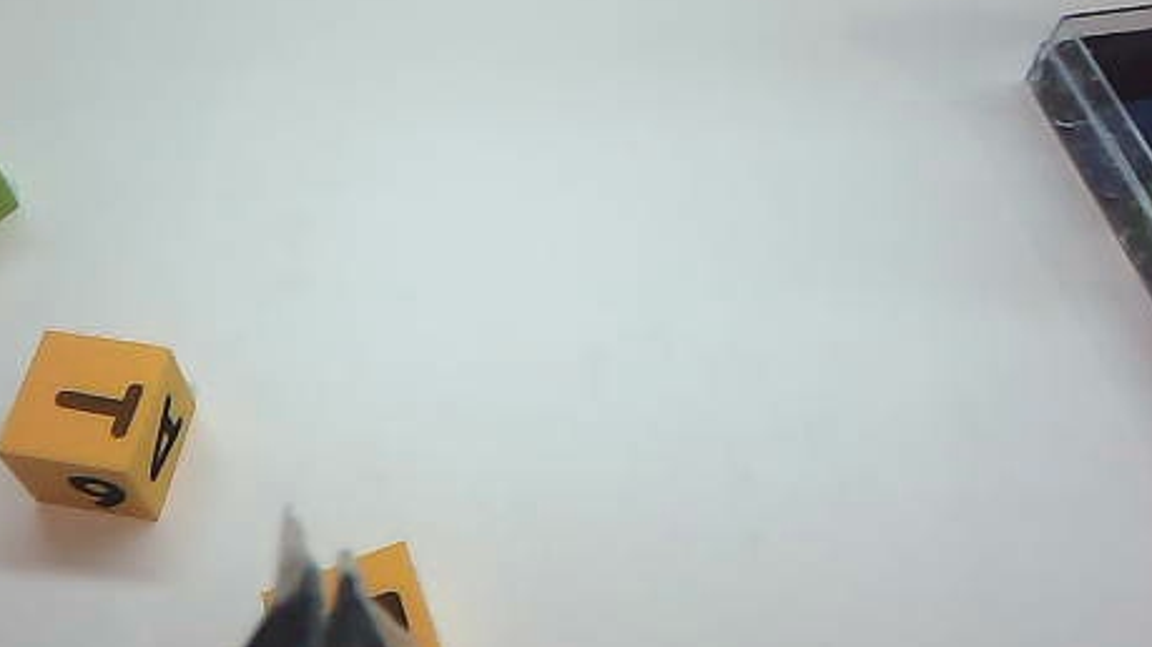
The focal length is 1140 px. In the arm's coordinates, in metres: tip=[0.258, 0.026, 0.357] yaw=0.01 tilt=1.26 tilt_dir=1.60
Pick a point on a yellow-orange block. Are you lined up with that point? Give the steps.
Yellow-orange block: at (405, 630)
Going straight down, the gripper lands: below the image
Error right in the image ≈ -0.016 m
Error up in the image ≈ 0.090 m
Image right, in the arm's axes = (cos(yaw), sin(yaw)) = (cos(0.01), sin(0.01)) = (1.000, 0.010)
Image up, in the arm's axes = (-sin(yaw), cos(yaw)) = (-0.010, 1.000)
Move = error right × image right + error up × image up = -0.016 × (1.000, 0.010) + 0.090 × (-0.010, 1.000) = (-0.017, 0.090) m
Target = tip + move = (0.258, 0.026) + (-0.017, 0.090) = (0.241, 0.116) m
Distance to move = √((-0.017)² + 0.090²) = 0.092 m
Lined up (within 0.02 m)? 0.092 ≥ 0.02, so no
